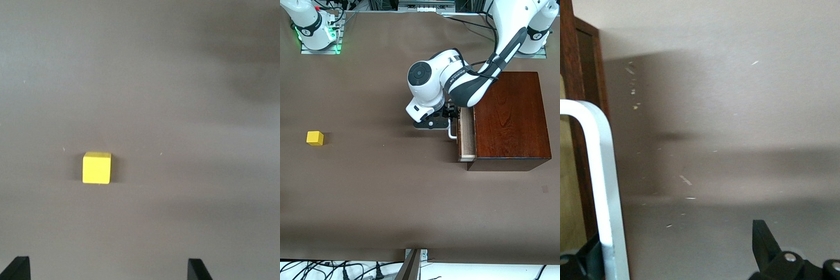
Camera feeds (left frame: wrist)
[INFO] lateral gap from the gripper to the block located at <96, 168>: left by 4 centimeters
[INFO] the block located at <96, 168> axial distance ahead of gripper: 32 centimeters
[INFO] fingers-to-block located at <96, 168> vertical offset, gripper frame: up by 2 centimeters
